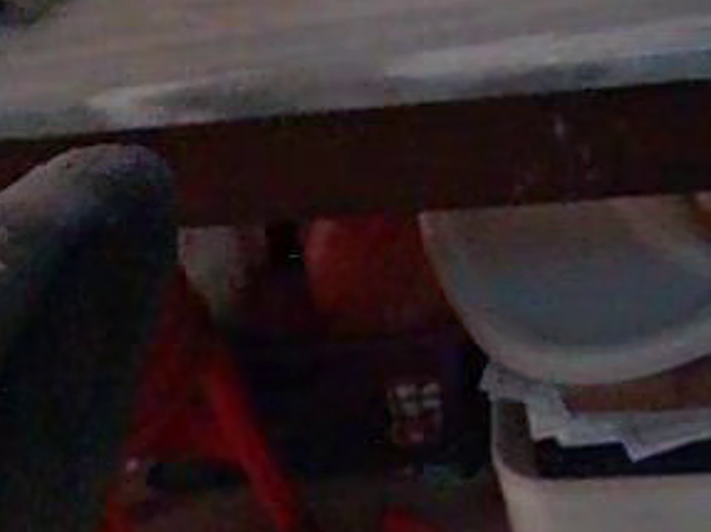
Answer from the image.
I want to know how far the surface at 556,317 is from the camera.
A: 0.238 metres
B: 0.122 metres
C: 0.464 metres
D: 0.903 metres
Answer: D
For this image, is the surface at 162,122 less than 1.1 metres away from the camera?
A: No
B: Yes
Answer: B
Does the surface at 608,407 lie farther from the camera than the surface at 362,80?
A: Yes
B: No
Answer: A
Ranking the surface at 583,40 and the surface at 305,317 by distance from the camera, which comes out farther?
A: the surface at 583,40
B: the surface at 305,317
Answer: B
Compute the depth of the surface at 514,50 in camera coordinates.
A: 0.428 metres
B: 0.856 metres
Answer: A
